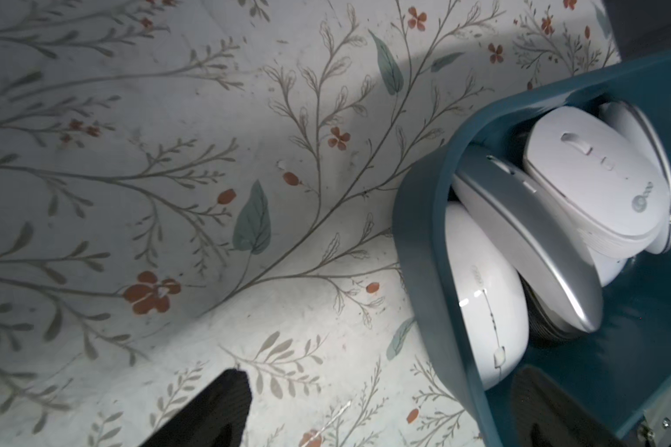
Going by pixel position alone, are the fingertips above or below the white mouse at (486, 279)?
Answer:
below
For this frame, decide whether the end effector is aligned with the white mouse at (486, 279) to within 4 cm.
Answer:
no
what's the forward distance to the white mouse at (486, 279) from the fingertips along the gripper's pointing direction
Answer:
5 cm
